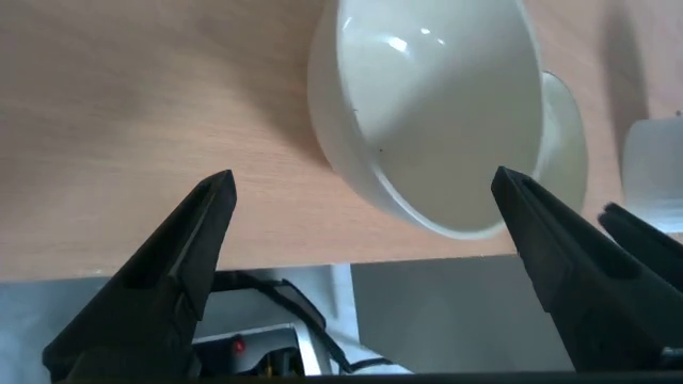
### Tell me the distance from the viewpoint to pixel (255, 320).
803 mm

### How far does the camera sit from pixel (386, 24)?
192 mm

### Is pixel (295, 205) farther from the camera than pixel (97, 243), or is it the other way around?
Pixel (295, 205)

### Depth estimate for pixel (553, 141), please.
334 mm

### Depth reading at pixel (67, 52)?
123 mm

